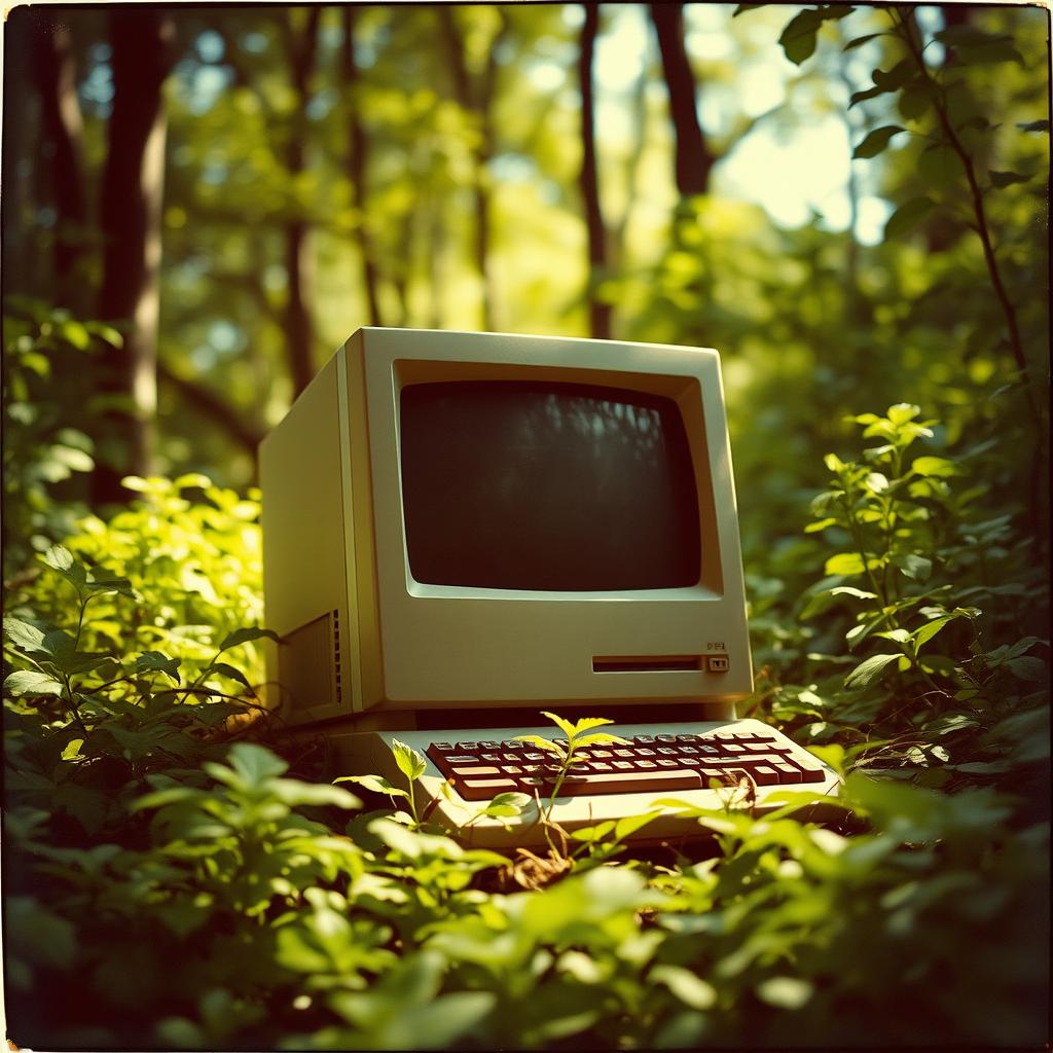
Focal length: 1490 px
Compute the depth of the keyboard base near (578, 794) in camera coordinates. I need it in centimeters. Estimated at 108.4 centimeters.
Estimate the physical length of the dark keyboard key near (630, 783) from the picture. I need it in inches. I make the dark keyboard key near (630, 783) about 4.4 inches.
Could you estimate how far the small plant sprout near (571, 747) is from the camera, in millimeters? Depth: 1053 millimeters.
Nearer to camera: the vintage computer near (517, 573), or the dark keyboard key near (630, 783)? The dark keyboard key, by the look of it.
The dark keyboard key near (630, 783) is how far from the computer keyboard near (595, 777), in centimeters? roughly 2.8 centimeters
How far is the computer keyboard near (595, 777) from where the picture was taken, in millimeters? 1092 millimeters.
